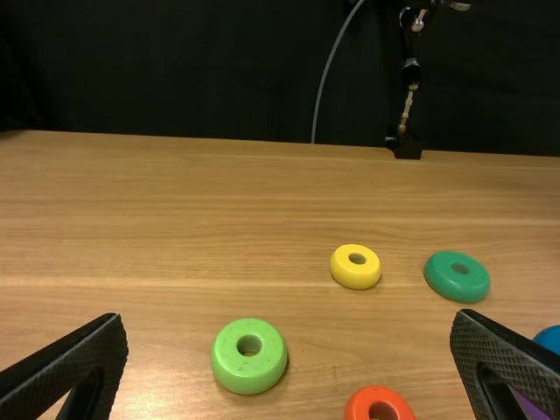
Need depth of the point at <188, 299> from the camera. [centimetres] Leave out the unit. 29.1
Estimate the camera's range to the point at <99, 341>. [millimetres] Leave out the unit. 71
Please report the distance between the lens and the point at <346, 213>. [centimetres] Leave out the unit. 43.0
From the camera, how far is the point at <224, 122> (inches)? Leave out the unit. 26.3
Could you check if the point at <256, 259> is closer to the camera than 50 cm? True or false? True
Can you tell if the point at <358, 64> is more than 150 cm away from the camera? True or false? False
